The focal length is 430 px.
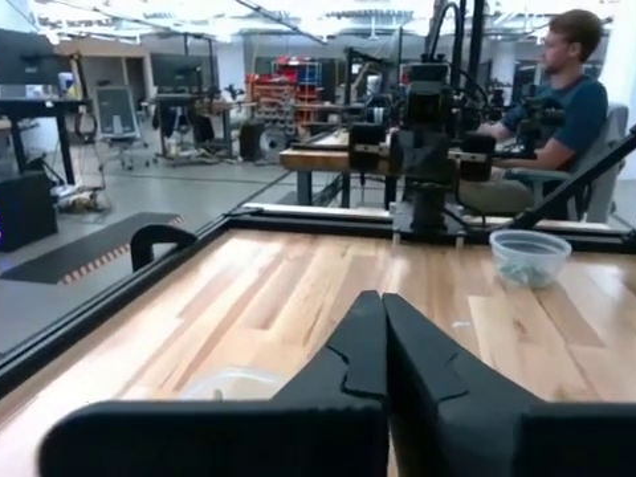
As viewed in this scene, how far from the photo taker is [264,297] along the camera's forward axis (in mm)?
557

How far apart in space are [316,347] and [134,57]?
5109mm

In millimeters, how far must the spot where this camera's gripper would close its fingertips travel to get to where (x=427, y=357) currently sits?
38

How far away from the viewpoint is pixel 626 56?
134.32 inches

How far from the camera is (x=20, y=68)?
3148 mm

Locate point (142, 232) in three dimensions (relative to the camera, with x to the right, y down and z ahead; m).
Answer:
(-0.276, -0.009, 0.696)

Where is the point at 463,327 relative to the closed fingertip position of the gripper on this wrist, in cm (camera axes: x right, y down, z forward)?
(14.6, 8.0, 36.2)

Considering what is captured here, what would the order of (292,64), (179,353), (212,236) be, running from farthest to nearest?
(292,64) > (212,236) > (179,353)

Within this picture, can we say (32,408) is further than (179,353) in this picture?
No

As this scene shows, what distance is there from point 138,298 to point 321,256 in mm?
271

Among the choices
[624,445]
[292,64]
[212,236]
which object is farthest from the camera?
[292,64]

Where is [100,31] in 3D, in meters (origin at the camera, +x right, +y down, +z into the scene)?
(-2.269, -2.166, 4.618)

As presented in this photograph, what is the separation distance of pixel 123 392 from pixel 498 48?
4.251 meters

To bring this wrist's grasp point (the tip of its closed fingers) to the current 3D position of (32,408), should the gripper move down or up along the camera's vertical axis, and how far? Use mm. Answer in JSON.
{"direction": "down", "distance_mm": 122}

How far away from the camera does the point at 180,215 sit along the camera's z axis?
3193 mm

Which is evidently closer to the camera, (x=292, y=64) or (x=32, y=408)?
(x=32, y=408)

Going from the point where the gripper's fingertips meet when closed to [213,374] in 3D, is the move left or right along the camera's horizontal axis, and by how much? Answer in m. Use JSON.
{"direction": "left", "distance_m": 0.115}

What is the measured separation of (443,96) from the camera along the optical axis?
553 mm

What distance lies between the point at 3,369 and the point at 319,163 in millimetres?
1029

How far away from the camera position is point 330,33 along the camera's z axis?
173.55 inches

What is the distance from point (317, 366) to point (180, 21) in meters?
5.321

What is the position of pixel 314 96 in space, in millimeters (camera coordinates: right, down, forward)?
(-28, -1445, 4376)

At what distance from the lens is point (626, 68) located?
11.199 feet

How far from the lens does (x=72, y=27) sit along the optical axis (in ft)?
14.645

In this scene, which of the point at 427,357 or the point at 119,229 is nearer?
the point at 427,357

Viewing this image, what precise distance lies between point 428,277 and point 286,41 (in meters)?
4.527

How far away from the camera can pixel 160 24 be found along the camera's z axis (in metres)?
4.630
